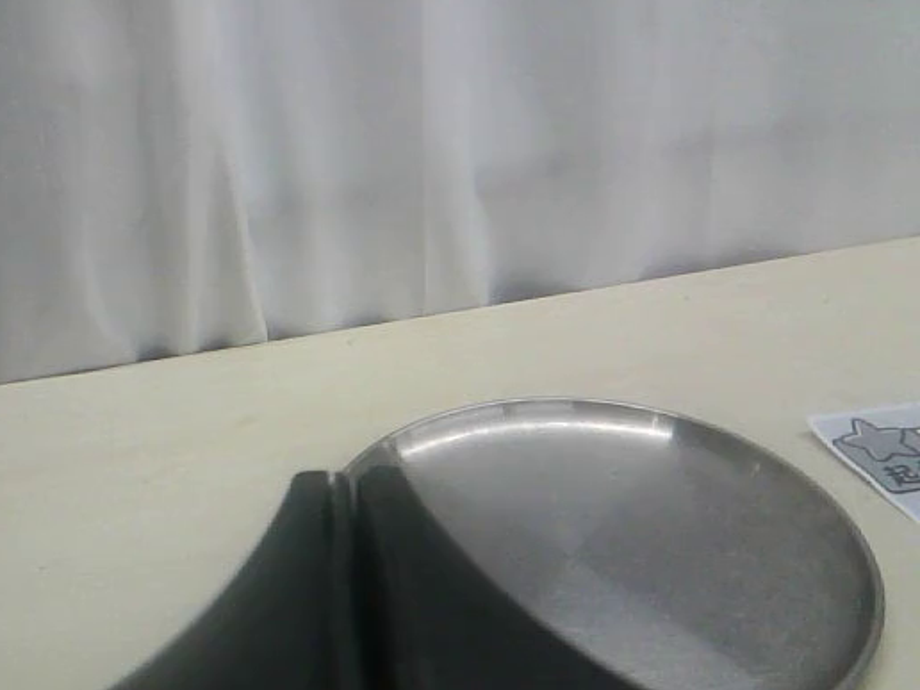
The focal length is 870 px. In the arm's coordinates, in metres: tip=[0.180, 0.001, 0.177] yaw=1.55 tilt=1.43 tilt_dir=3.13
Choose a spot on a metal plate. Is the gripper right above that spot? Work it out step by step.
Metal plate: at (778, 665)
Going straight down, the gripper lands: below the picture
Gap right in the picture ≈ 0.159 m
Gap up in the picture ≈ 0.157 m
Picture right, in the arm's axes = (cos(yaw), sin(yaw)) = (cos(1.55), sin(1.55)) = (0.021, 1.000)
Picture up, in the arm's axes = (-sin(yaw), cos(yaw)) = (-1.000, 0.021)
Move = gap right × picture right + gap up × picture up = 0.159 × (0.021, 1.000) + 0.157 × (-1.000, 0.021) = (-0.154, 0.162) m
Goal = tip + move = (0.180, 0.001) + (-0.154, 0.162) = (0.026, 0.163) m
Length of the move = √((-0.154)² + 0.162²) = 0.224 m
Lined up (within 0.02 m)? 0.224 ≥ 0.02, so no
